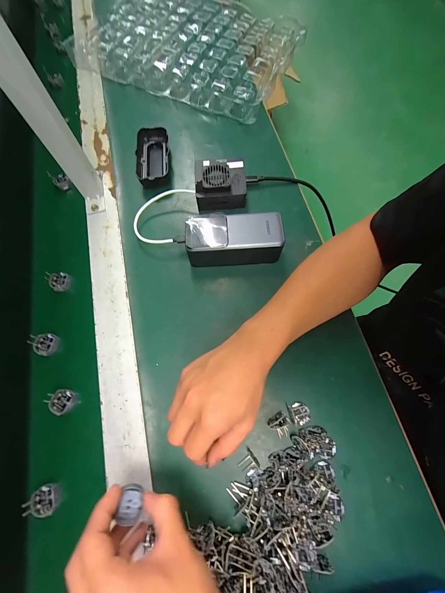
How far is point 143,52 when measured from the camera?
0.461 meters

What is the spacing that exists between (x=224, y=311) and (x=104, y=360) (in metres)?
0.169

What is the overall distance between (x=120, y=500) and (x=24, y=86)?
1.353 feet

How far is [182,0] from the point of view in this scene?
0.511 m

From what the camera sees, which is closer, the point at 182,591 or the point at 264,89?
the point at 182,591

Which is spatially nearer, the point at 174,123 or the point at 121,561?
the point at 121,561

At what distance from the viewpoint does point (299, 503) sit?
0.266 m

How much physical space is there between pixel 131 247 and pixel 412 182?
2.001m

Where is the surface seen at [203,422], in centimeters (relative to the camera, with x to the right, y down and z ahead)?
(-1.7, 10.9, 22.0)

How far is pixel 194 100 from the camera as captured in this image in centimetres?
46.8

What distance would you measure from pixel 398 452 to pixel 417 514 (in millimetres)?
57

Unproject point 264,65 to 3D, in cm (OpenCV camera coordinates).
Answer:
(7.5, -41.3, 45.3)

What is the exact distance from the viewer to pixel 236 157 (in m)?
0.446

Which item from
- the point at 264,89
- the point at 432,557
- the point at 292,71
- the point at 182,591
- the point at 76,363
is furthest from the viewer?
the point at 292,71

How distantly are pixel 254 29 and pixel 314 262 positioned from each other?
1.654 ft

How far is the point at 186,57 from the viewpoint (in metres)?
0.465

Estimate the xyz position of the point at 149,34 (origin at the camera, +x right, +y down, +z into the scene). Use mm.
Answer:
(-138, -494, 479)

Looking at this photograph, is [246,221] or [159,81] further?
[159,81]

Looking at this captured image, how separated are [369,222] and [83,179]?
1.307 feet

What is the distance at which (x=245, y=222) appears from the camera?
338 millimetres

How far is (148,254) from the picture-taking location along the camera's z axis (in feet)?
1.224

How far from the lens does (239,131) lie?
0.452 metres

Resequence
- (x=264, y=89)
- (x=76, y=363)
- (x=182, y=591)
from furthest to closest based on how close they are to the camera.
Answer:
(x=264, y=89)
(x=76, y=363)
(x=182, y=591)
